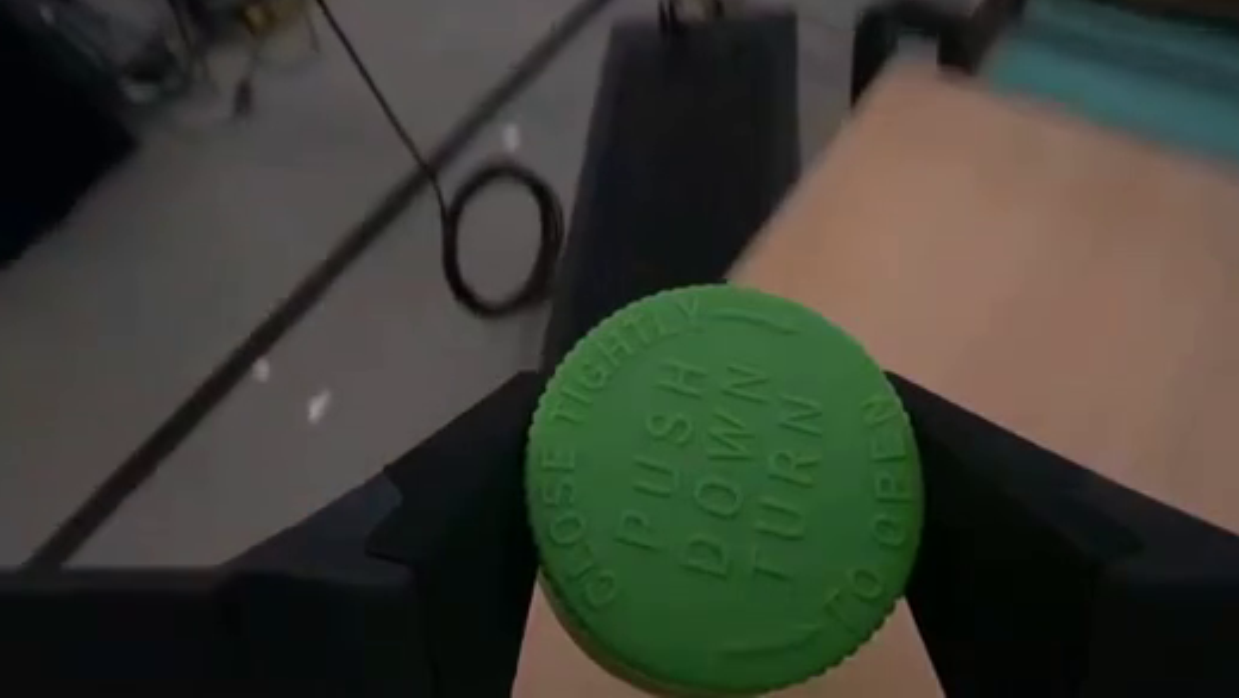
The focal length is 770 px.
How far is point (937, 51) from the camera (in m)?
0.473
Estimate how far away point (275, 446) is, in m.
1.409
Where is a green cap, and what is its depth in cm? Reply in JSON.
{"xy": [723, 475], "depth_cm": 8.1}
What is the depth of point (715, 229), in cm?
79.2
